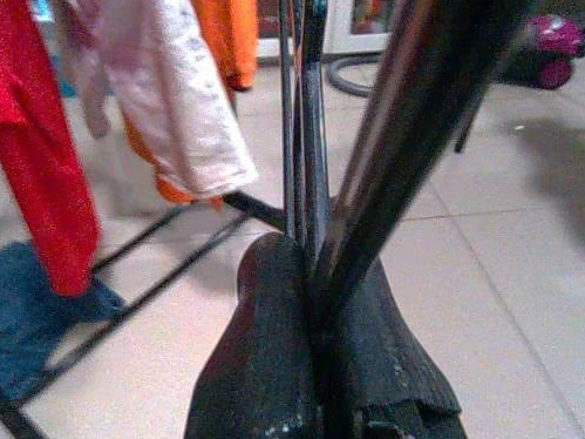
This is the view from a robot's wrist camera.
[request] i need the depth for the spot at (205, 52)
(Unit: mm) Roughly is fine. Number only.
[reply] 580
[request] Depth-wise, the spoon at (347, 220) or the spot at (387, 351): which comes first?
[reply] No spoon visible
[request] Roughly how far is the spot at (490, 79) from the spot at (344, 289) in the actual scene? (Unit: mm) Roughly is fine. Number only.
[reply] 33
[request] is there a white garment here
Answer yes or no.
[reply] Yes
